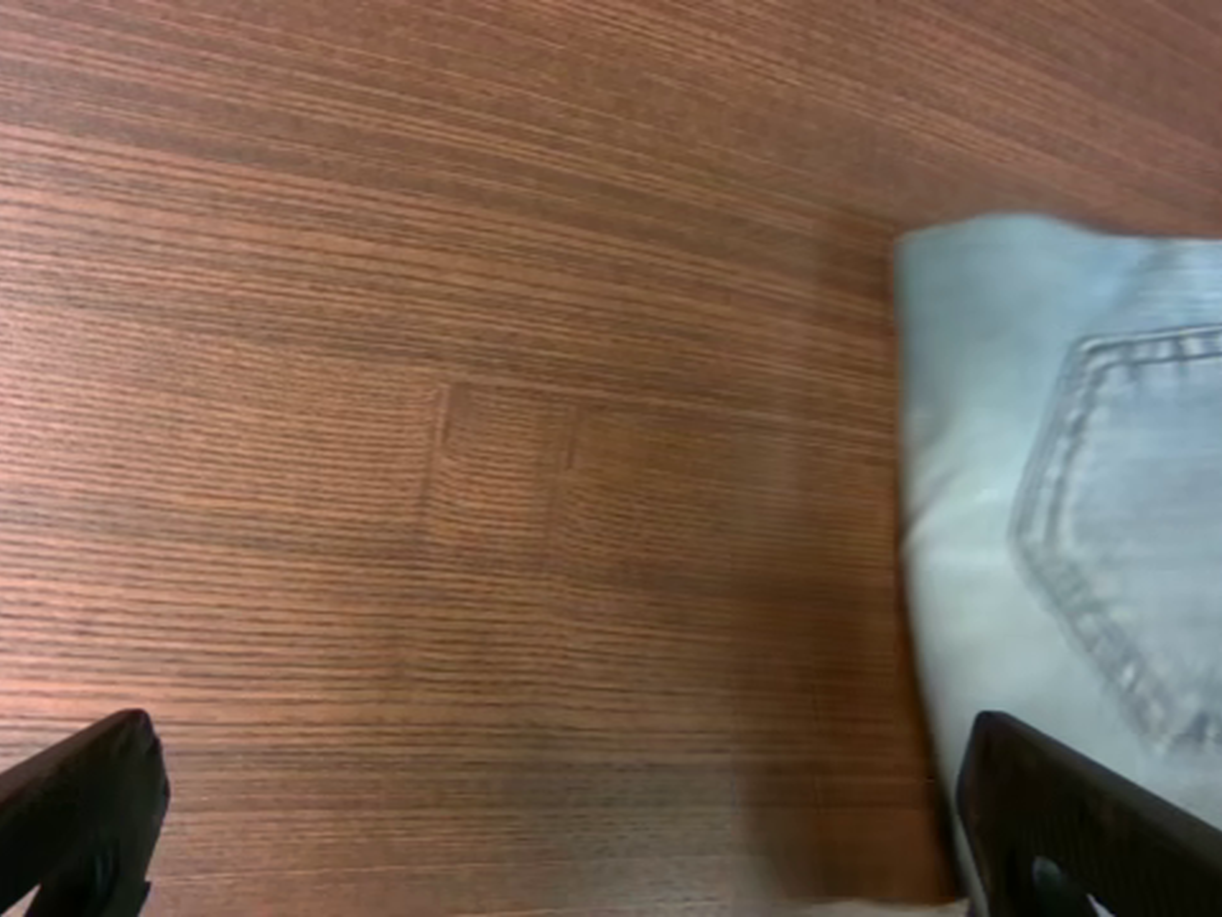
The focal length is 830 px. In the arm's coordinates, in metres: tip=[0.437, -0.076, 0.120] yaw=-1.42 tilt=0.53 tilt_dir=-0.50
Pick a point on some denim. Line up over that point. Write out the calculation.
Denim: pixel (1141, 373)
Going straight down, the gripper lands at: (400, 568)
Error right in the image ≈ 0.262 m
Error up in the image ≈ 0.058 m
Image right, in the arm's axes = (cos(yaw), sin(yaw)) = (cos(-1.42), sin(-1.42)) = (0.150, -0.989)
Image up, in the arm's axes = (-sin(yaw), cos(yaw)) = (0.989, 0.150)
Move = error right × image right + error up × image up = 0.262 × (0.150, -0.989) + 0.058 × (0.989, 0.150) = (0.097, -0.250) m
New position = tip + move = (0.437, -0.076) + (0.097, -0.250) = (0.534, -0.326) m
Length of the move = √(0.097² + (-0.250)²) = 0.268 m
Lined up before moving (within 0.02 m)? 0.268 ≥ 0.02, so no
